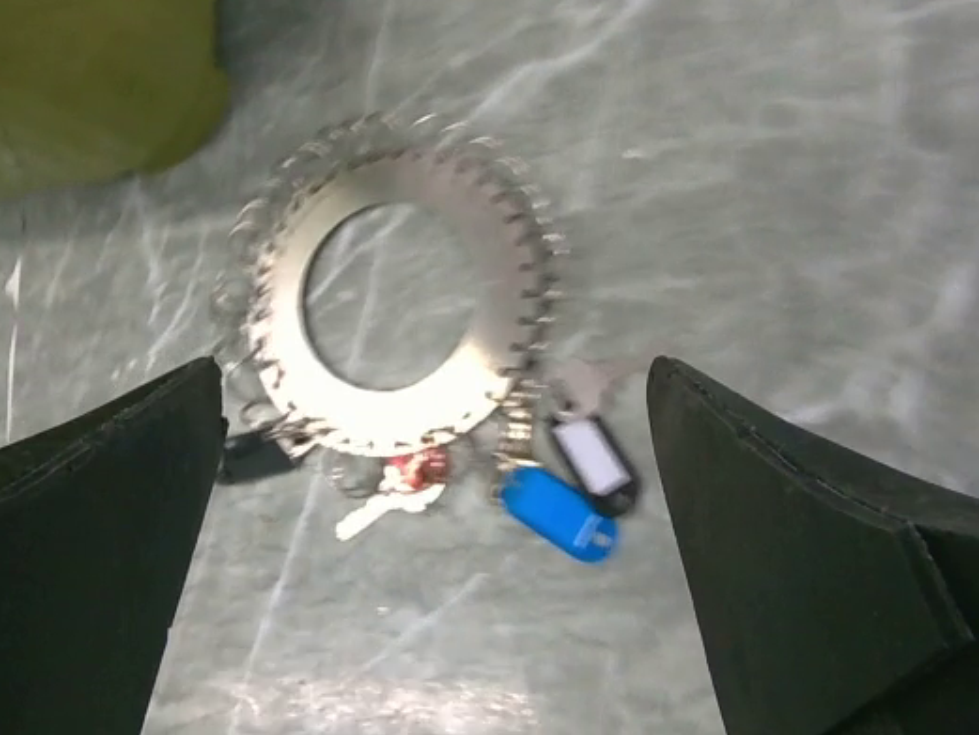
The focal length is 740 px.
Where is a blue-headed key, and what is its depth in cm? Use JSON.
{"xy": [559, 516], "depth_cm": 28.9}
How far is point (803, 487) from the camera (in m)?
0.08
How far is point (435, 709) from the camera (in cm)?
29.3
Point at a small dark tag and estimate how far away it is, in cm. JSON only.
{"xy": [594, 455], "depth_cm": 29.3}
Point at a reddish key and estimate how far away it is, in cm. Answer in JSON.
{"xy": [416, 472], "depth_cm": 31.4}
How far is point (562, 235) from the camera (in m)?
0.32
